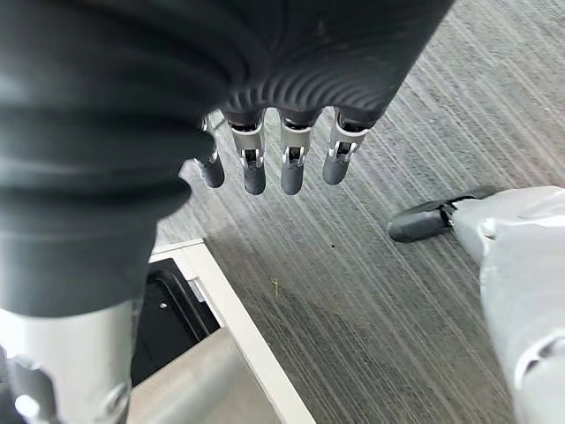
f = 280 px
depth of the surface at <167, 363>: 29.0 cm
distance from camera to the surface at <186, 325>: 33.6 cm
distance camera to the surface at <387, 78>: 7.9 cm
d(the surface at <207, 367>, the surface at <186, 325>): 5.8 cm
